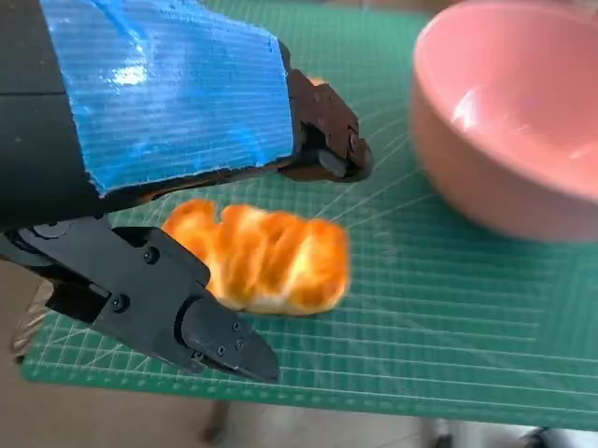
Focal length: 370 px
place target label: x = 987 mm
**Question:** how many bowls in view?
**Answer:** There is one bowl in view.

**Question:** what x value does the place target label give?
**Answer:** The place target label gives x = 987 mm.

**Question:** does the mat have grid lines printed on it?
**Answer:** Yes, the mat has grid lines printed on it.

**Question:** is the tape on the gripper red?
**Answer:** No, the tape on the gripper is blue.

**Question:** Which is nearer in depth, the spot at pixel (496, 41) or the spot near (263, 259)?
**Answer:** The spot near (263, 259).

